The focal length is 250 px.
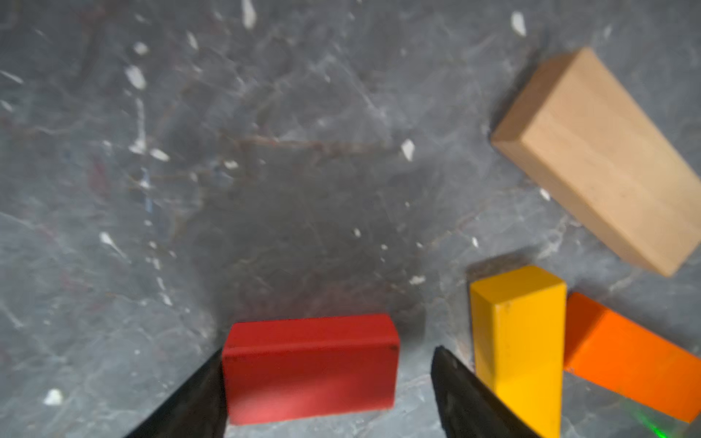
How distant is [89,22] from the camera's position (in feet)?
0.22

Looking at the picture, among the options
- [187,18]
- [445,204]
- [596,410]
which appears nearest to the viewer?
[187,18]

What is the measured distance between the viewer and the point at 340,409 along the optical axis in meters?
0.09

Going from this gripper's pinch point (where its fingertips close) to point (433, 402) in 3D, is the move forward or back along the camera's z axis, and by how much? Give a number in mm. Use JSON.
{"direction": "forward", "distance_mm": 21}

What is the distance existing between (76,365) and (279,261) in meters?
0.08

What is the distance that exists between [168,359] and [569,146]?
15.5cm

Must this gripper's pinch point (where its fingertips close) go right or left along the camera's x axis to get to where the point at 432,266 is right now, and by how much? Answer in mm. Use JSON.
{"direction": "right", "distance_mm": 36}

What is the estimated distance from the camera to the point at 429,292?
0.332ft

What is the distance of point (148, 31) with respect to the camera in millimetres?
68

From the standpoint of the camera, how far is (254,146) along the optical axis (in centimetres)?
7.9

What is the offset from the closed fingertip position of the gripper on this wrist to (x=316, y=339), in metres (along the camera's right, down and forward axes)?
(-0.009, -0.012, -0.011)

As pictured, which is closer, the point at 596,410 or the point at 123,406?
the point at 123,406

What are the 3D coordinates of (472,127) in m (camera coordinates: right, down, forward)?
(0.046, -0.030, 0.086)

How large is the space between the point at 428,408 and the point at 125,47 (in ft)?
0.56

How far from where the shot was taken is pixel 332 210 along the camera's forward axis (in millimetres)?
87

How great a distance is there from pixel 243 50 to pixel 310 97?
2.2 centimetres

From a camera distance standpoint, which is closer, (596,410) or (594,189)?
(594,189)

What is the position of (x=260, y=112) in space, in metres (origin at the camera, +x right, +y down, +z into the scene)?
(-0.025, -0.031, 0.077)

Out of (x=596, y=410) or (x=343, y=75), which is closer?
(x=343, y=75)

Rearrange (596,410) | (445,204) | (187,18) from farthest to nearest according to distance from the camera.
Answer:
(596,410)
(445,204)
(187,18)

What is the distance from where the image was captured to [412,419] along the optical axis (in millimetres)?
118

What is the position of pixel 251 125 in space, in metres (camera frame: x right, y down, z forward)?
(-0.028, -0.027, 0.077)

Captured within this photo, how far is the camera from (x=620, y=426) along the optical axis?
139mm

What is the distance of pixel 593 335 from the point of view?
100 mm

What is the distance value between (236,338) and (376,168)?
0.07 metres

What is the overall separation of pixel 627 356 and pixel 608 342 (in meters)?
0.01

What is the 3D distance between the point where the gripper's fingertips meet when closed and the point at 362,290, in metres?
0.03
